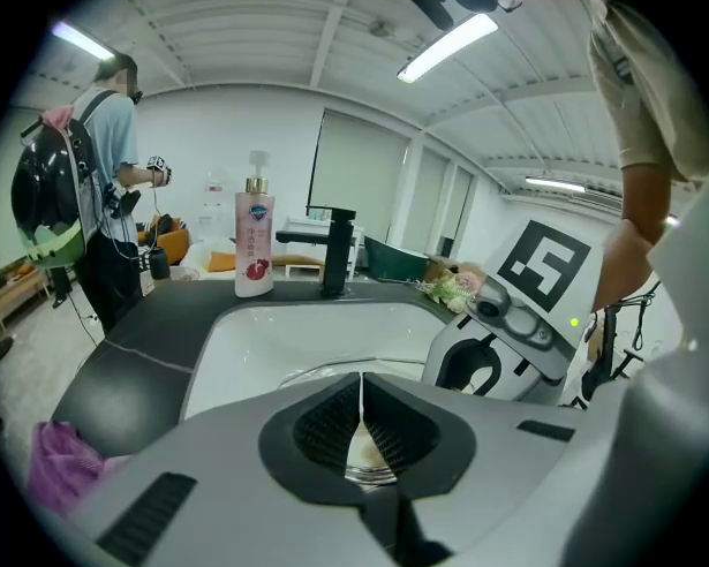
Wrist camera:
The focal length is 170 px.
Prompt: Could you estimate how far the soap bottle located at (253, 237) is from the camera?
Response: 27 cm

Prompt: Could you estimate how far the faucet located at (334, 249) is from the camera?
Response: 35 cm

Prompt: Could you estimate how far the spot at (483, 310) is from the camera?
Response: 12 cm

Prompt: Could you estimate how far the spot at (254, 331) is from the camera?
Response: 29 cm

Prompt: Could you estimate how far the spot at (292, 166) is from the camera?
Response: 225 cm

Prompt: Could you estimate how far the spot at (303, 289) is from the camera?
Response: 37 cm

